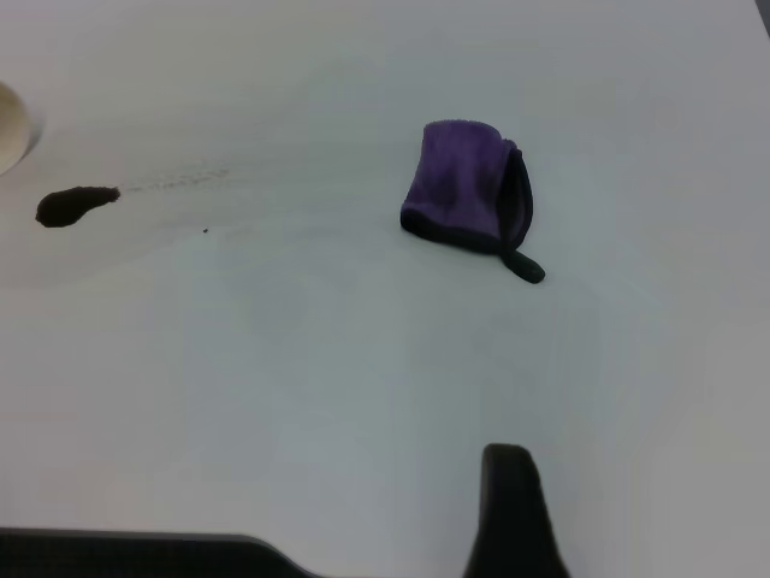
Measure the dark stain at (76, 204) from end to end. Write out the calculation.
Physical span ~ 6.9 cm
Edges: (36, 215), (119, 194)
Span in pixels = sqrt((119 - 36)**2 + (215 - 194)**2) = 86 px
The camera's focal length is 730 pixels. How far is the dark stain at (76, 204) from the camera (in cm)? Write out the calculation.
Distance = focal length * physical span / span in pixels = 730 * 6.9 / 86 = 58.6 cm
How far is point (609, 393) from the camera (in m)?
0.516
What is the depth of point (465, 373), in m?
0.527
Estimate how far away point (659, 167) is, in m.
0.627
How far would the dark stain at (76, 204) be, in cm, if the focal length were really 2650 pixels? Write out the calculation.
Distance = focal length * physical span / span in pixels = 2650 * 6.9 / 86 = 212.6 cm
